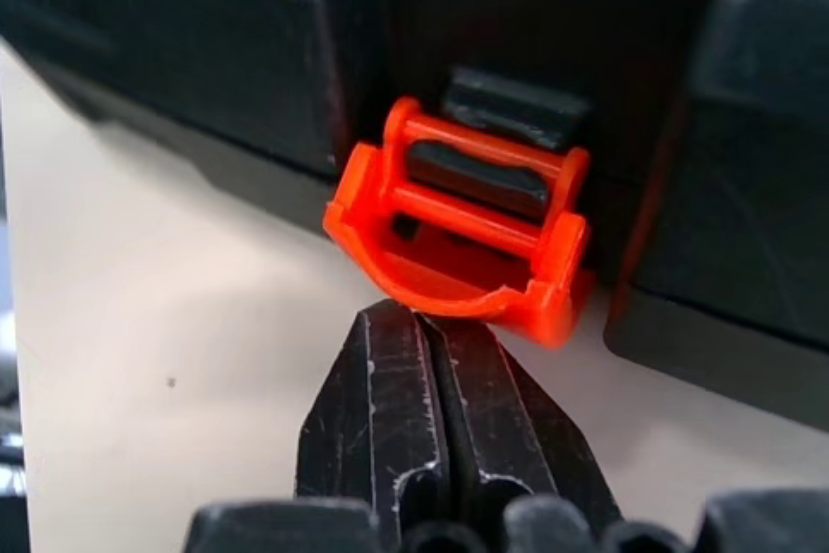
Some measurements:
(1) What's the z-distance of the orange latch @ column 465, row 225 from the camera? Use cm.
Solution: about 7.9 centimeters
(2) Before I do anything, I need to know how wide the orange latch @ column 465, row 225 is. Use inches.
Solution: about 1.1 inches
